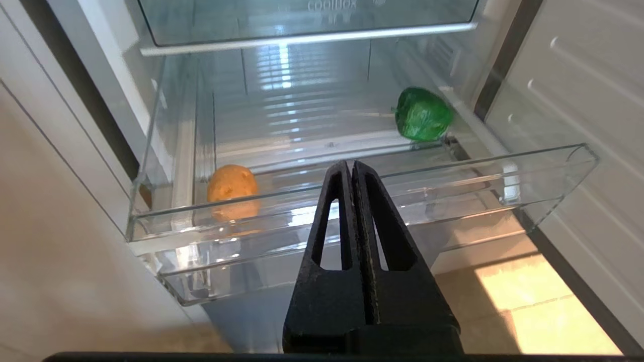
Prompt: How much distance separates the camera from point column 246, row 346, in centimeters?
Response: It's 103.0 cm away.

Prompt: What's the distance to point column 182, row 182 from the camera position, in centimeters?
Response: 40.2 cm.

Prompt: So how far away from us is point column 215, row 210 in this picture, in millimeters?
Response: I'd estimate 268 mm.

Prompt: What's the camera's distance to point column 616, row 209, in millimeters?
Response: Close to 337 mm.

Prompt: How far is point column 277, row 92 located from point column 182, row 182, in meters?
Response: It comes to 0.272 m.

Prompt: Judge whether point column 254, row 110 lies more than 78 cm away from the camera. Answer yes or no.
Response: no

